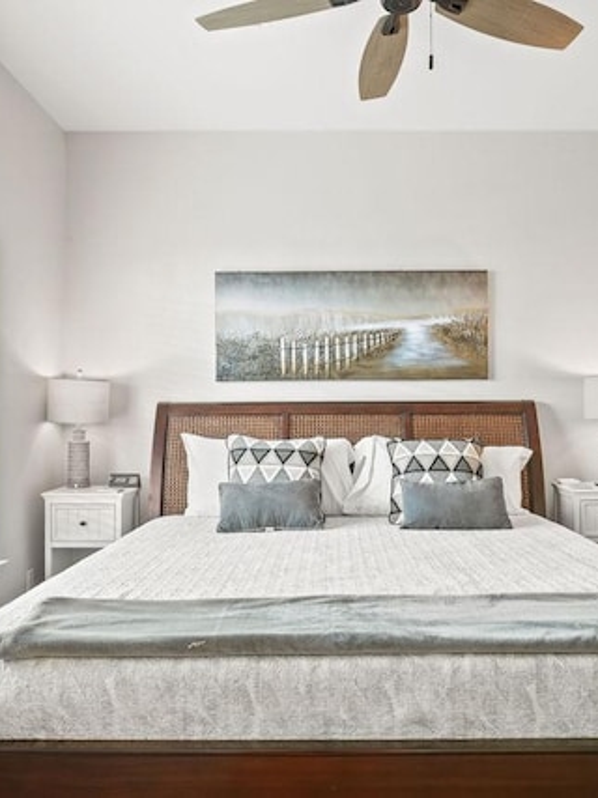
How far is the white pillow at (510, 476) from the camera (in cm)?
350.0
